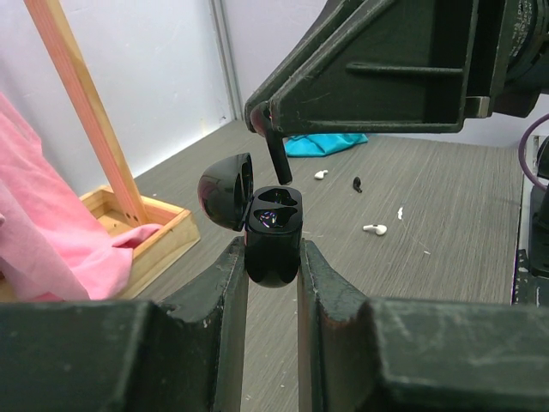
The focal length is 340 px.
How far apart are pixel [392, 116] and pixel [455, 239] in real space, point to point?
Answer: 0.38 m
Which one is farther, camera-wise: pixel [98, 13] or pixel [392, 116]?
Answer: pixel [98, 13]
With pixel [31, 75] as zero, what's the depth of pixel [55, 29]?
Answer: -0.17 m
